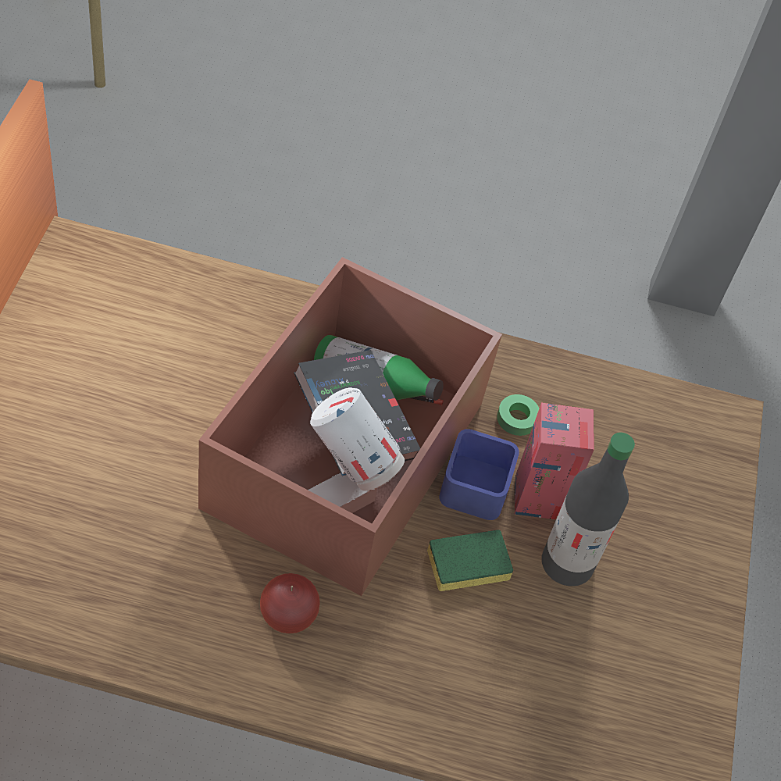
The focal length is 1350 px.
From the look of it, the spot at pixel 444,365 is 2.00 metres from the camera.
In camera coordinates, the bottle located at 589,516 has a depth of 1.73 metres.
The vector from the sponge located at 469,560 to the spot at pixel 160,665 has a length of 0.44 metres.
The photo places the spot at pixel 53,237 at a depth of 2.14 metres.
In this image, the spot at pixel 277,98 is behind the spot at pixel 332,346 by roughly 1.50 metres.
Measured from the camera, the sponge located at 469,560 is 1.85 metres away.
